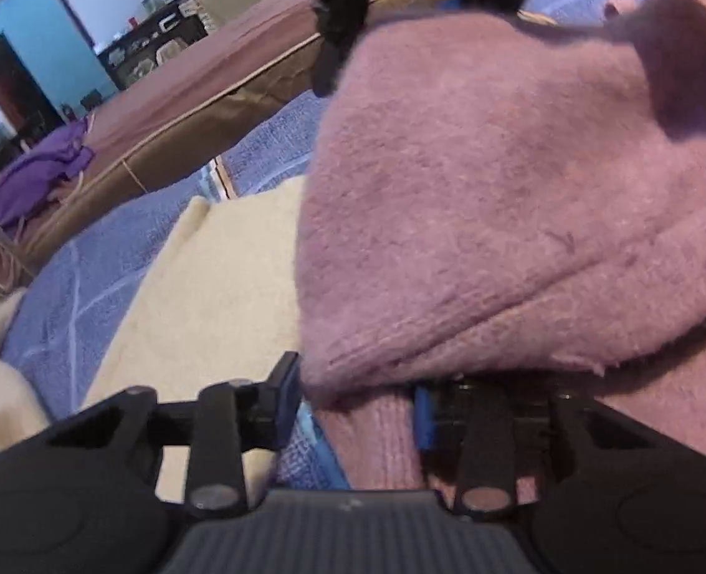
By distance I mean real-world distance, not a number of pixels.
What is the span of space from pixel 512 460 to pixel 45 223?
841 mm

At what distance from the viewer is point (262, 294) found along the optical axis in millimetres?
247

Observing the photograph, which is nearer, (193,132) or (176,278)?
(176,278)

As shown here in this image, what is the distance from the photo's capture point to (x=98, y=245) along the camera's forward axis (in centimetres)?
38.7

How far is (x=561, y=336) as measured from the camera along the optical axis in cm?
10.7

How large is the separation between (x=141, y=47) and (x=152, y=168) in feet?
13.750

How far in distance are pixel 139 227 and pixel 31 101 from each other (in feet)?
16.607

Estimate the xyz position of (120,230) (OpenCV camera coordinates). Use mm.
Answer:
(-212, -49, 383)

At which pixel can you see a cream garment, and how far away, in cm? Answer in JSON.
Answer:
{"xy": [214, 300], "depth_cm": 26.2}

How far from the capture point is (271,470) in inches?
7.23

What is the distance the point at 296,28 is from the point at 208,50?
0.259 m

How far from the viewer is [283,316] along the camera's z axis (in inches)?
9.09

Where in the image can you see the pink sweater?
(562, 199)

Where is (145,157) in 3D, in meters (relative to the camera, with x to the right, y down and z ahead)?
(-0.357, -0.217, 0.717)

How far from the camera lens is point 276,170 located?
1.097ft

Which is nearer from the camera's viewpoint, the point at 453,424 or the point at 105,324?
the point at 453,424

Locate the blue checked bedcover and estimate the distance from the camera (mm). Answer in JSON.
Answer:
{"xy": [57, 287], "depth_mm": 379}

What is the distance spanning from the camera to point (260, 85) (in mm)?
765

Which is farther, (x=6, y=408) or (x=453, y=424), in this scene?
(x=6, y=408)

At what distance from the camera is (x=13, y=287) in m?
0.709
